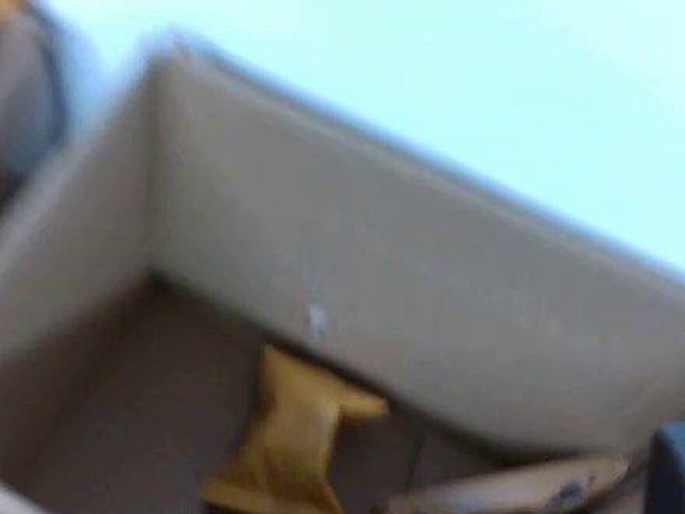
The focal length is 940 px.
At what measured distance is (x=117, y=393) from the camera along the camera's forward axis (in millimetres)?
480

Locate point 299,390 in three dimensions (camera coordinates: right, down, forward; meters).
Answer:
(-0.022, 0.067, 0.478)

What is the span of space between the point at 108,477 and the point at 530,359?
20.9 cm

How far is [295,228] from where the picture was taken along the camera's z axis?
41.9cm

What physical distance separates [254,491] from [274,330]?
0.271 feet

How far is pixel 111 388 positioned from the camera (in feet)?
1.576

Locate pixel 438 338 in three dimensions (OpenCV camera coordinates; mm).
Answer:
(44, 38, 439)

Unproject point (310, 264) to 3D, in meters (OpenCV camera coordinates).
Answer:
(-0.015, 0.003, 0.435)

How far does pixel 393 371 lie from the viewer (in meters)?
0.480

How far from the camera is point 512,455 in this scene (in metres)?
0.494

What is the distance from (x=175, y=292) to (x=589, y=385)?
223 millimetres

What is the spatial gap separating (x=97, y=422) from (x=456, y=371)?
17.9 centimetres

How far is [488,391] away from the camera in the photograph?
0.457m

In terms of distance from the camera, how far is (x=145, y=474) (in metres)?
0.465

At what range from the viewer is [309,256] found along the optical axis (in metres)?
0.431

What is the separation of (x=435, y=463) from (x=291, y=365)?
9.1cm

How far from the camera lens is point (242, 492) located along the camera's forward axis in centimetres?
46.3

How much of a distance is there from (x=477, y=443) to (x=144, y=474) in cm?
17.1
